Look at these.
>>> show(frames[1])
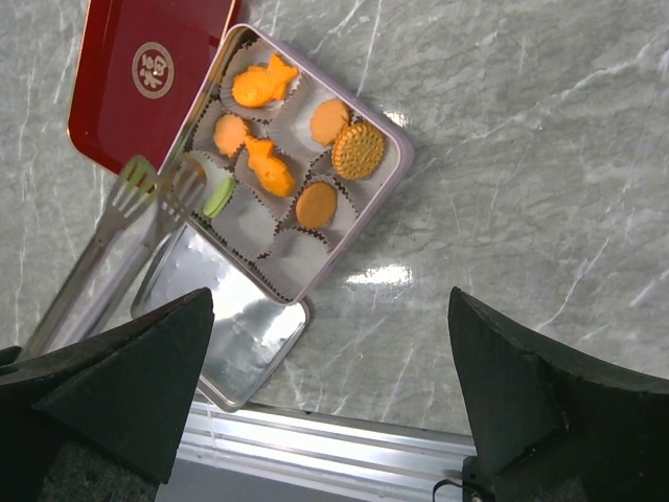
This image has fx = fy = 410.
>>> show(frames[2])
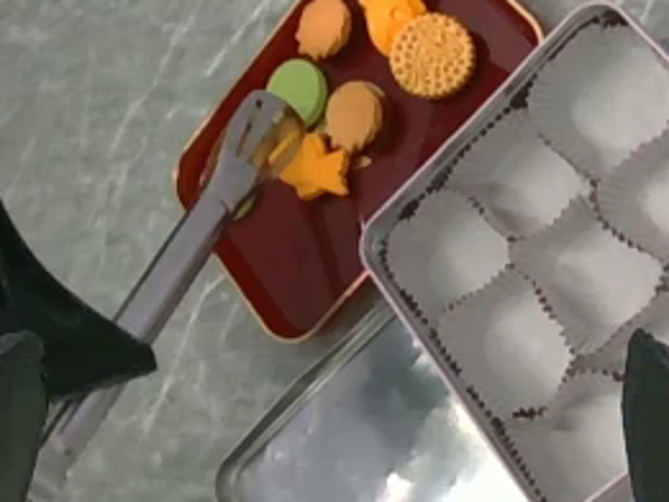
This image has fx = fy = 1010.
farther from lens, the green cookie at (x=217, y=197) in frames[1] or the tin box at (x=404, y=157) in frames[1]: green cookie
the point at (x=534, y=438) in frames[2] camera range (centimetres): 48.6
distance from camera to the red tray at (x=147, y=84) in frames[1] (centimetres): 43.8
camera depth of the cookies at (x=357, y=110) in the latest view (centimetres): 58.9
